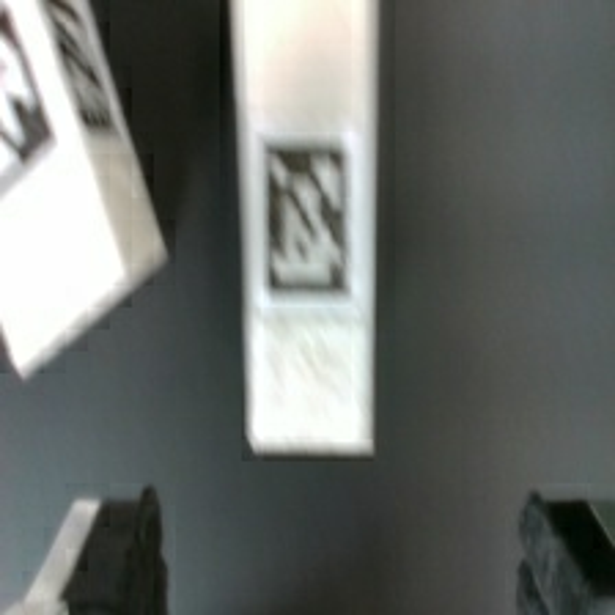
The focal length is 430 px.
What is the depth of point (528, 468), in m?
0.14
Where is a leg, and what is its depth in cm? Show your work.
Pixel: (308, 234)
Edge pixels: (242, 227), (372, 227)
Size in the image = 372 - 242 = 130 px
Real size ≈ 3.0 cm
Depth = focal length * real size / size in the image = 430 * 3.0 / 130 = 9.9 cm
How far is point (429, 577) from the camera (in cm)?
14.6
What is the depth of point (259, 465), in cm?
14.0
